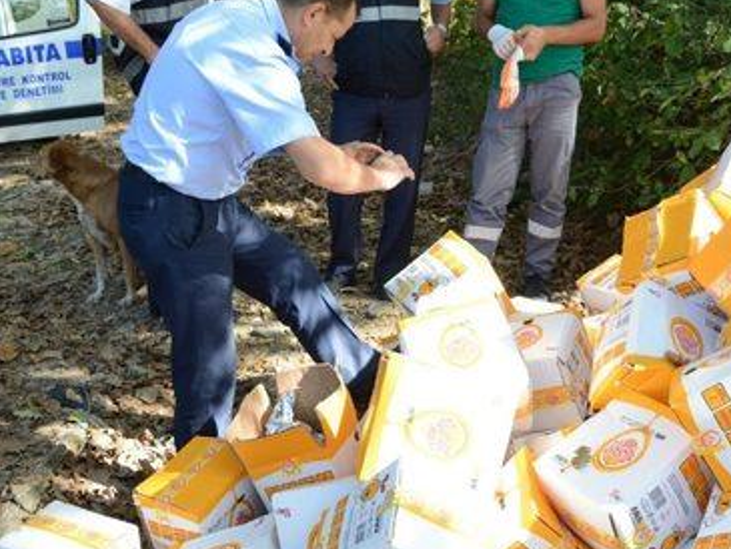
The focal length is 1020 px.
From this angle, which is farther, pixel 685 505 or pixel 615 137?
pixel 615 137

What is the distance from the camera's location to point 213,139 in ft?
9.68

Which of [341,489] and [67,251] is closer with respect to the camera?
[341,489]

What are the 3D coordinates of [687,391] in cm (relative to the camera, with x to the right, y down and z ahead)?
(86, 31, 266)

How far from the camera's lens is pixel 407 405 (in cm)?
276

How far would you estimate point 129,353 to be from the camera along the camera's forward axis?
179 inches

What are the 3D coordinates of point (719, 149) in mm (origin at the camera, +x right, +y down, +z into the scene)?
(1597, -565, 4490)

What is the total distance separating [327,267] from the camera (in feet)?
16.7

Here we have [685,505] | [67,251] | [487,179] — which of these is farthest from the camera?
[67,251]

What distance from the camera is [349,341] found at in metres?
3.47

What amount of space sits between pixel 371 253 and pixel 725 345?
8.89 feet

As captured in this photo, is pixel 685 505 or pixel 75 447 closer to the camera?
pixel 685 505

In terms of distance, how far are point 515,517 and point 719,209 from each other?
1.35m

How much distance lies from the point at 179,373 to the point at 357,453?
2.05 ft

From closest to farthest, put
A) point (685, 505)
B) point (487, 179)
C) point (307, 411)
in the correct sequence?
point (685, 505), point (307, 411), point (487, 179)

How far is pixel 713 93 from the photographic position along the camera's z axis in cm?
455

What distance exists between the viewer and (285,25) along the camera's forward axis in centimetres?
286

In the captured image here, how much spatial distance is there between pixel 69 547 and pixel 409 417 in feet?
3.17

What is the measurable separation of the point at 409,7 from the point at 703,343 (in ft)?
6.96

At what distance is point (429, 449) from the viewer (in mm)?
2708

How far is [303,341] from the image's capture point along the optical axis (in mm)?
3425

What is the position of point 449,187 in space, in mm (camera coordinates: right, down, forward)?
(524, -541, 6312)

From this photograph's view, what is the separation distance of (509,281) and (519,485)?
2.29 metres
